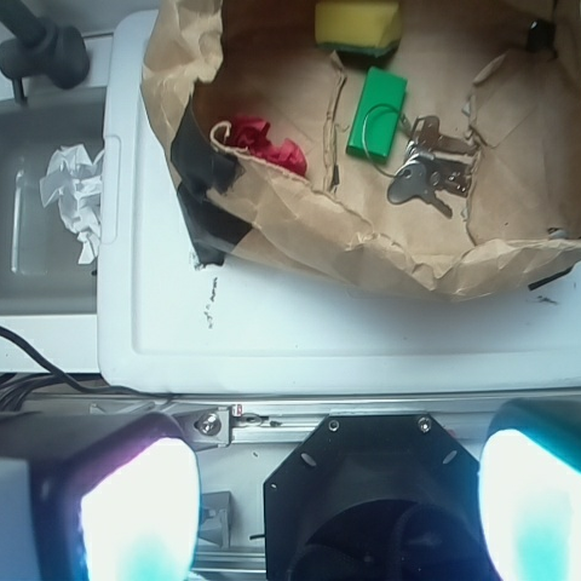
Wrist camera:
Q1. As the image shows it, is the silver keys at column 423, row 170 left or right of the white tray at column 320, row 327?
A1. right

Q2. If the grey bin at column 28, row 207 stays put, which way does the silver keys at column 423, row 170 go to reach it, right or left?
A2. left

Q3. The green block at column 377, row 114 doesn't move. Which way, right or left, does the grey bin at column 28, row 207 need to travel in the image to reach it?
A3. right

Q4. Considering only the image's vertical axis, to reach the grey bin at column 28, row 207, which way does the white tray at column 320, row 327 need to move?
A4. up

